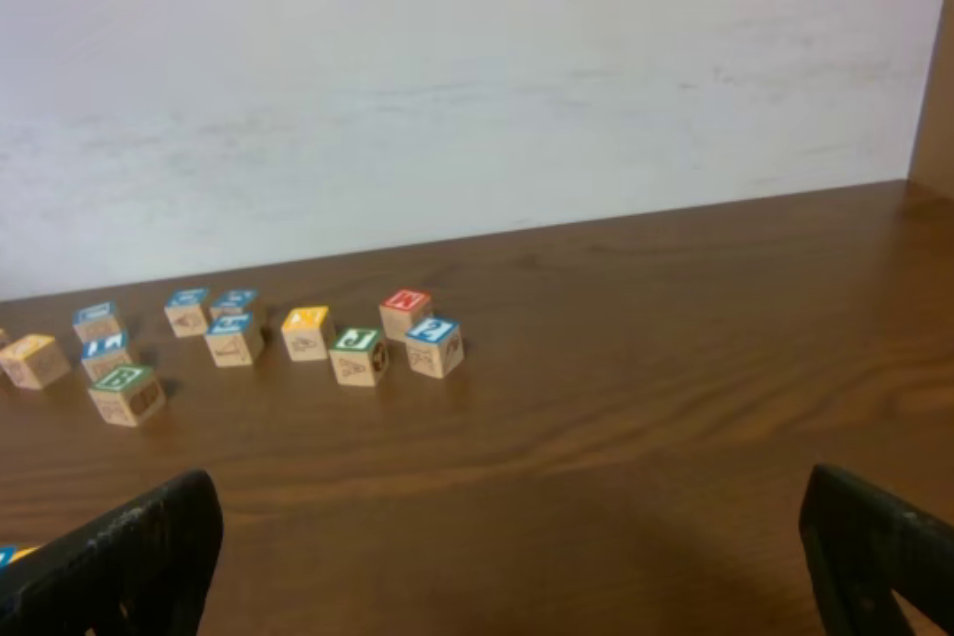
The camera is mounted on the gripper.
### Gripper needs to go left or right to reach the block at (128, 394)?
left

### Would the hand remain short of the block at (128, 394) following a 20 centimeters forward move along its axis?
yes

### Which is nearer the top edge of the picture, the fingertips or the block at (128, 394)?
the block at (128, 394)

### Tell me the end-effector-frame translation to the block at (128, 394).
left by 25.5 centimeters; down by 13.8 centimeters; forward by 25.5 centimeters

